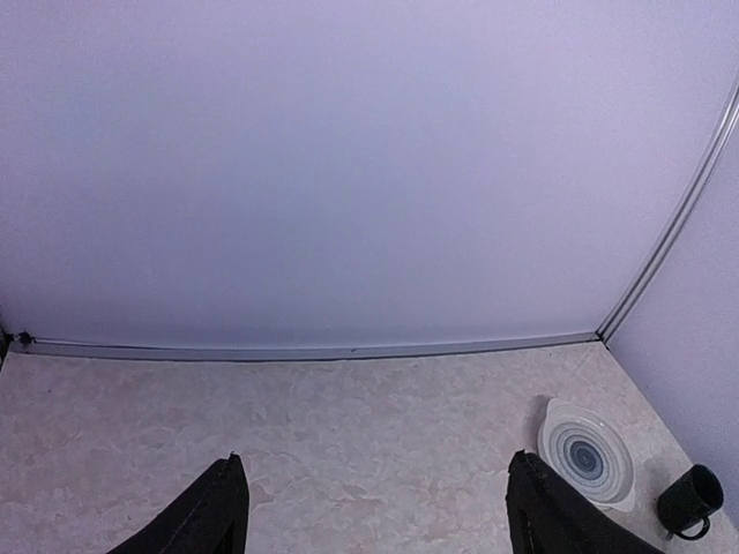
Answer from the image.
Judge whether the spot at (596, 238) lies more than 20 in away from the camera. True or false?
true
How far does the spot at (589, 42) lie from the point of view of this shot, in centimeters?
42 cm
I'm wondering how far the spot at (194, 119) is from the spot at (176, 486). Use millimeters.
377 mm
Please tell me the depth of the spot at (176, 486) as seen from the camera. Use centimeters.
36 cm
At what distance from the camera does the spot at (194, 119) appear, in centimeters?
36 cm
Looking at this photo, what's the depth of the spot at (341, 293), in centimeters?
56 cm
